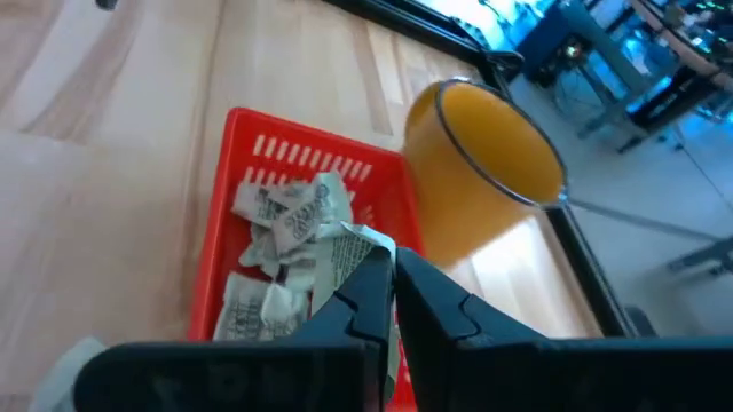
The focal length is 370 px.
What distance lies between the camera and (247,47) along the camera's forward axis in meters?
0.33

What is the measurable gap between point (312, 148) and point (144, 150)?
0.332 ft

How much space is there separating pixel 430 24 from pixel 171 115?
378 millimetres

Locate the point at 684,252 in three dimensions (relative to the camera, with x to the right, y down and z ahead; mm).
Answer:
(2239, 337, 2578)

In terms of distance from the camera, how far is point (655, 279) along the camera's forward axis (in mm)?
2182

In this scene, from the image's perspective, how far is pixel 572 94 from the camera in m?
3.14

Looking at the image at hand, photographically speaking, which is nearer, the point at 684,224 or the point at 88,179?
the point at 88,179

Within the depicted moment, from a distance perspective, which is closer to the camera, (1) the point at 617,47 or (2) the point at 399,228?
(2) the point at 399,228

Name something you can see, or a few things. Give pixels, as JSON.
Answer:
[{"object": "thin paper sachet", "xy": [348, 258]}]

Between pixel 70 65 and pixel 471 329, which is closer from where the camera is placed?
pixel 471 329

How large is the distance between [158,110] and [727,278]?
12.176ft

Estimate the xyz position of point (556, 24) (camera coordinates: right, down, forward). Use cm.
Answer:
(151.1, -140.9, 290.3)

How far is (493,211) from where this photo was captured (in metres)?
0.23

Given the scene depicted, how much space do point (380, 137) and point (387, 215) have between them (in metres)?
0.12

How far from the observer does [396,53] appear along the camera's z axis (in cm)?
45.0

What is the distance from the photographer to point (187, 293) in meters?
0.19

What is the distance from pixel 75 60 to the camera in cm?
23.6

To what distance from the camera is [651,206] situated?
107.92 inches
